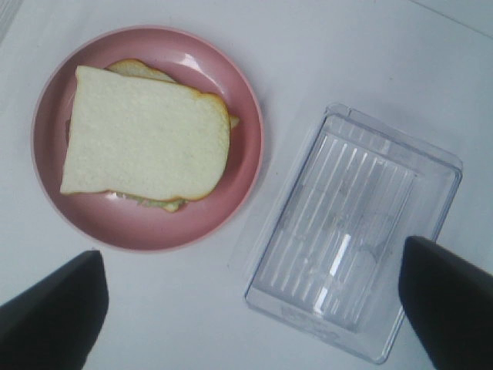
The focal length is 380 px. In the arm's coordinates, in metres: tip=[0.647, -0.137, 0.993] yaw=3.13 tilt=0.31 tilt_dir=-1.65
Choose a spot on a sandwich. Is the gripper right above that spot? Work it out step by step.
Sandwich: at (145, 139)
Going straight down, the gripper lands at: (234, 190)
Gap right in the picture: about -0.077 m
Gap up in the picture: about 0.046 m
Picture right, in the arm's axes = (cos(yaw), sin(yaw)) = (cos(3.13), sin(3.13)) = (-1.000, 0.012)
Picture up, in the arm's axes = (-sin(yaw), cos(yaw)) = (-0.012, -1.000)
Move = gap right * picture right + gap up * picture up = -0.077 * (-1.000, 0.012) + 0.046 * (-0.012, -1.000) = (0.076, -0.047) m
Goal = tip + move = (0.647, -0.137) + (0.076, -0.047) = (0.723, -0.184) m
Length of the move = sqrt(0.076^2 + (-0.047)^2) = 0.089 m
Lined up (within 0.02 m)? 0.089 >= 0.02, so no
